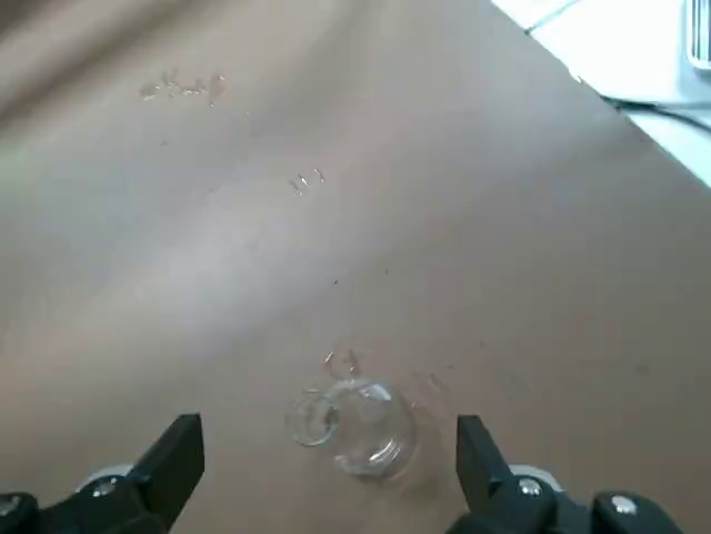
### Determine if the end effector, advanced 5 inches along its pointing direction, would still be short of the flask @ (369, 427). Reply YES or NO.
YES

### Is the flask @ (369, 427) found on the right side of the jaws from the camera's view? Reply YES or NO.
YES

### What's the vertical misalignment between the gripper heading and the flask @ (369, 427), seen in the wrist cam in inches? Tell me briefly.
Approximately 4.9 inches down.

